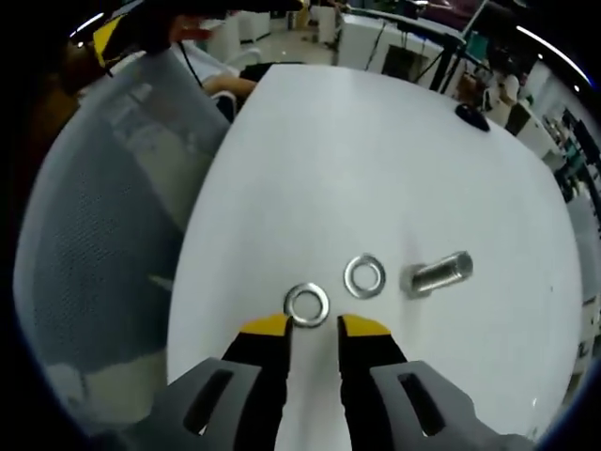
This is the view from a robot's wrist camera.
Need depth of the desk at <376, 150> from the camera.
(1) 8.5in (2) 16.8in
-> (1)
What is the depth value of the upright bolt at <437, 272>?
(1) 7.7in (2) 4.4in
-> (2)
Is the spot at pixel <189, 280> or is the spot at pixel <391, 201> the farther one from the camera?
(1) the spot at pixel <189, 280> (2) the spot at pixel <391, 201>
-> (2)
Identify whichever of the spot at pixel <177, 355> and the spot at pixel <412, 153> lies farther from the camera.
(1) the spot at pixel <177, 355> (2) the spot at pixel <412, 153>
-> (2)
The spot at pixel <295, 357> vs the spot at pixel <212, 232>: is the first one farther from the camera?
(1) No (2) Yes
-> (1)
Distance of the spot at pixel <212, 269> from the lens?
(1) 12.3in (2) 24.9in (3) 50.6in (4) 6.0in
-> (4)
